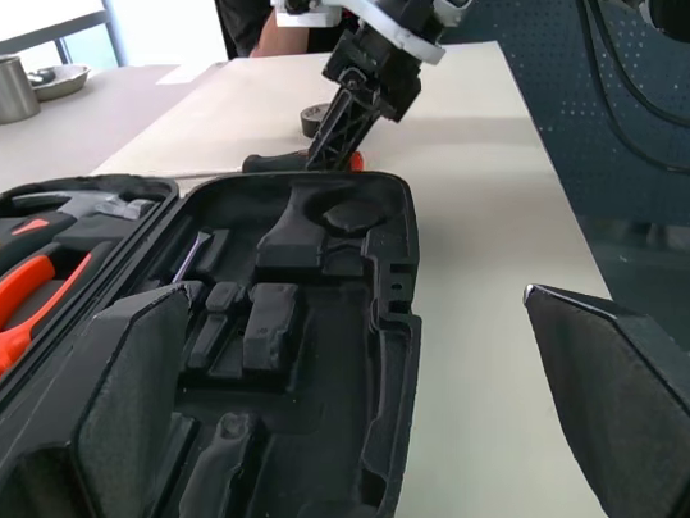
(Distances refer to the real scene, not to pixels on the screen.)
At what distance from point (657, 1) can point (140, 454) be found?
13.21 inches

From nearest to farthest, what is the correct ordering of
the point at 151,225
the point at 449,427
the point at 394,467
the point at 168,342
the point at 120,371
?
the point at 120,371 < the point at 168,342 < the point at 394,467 < the point at 449,427 < the point at 151,225

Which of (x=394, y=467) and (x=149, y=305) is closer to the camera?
(x=149, y=305)

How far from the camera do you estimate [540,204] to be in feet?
1.061

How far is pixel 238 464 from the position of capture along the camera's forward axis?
0.510 feet

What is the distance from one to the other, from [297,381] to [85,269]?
12.5 cm

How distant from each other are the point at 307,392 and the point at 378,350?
0.031m

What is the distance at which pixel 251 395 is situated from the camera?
0.193 meters

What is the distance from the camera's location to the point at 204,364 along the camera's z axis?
0.645 ft

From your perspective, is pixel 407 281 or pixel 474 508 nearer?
pixel 474 508

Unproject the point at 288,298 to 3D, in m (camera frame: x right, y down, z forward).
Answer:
(-0.025, 0.017, 0.220)

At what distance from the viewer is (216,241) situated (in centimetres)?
28.3

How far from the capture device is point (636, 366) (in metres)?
0.070

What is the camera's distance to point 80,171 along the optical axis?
447 mm

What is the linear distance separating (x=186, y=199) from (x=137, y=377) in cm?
24.4

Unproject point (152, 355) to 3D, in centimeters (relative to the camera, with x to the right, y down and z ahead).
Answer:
(-3.1, 1.6, 8.0)

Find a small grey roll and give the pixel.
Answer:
(318, 121)

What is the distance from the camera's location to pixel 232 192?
1.048 ft
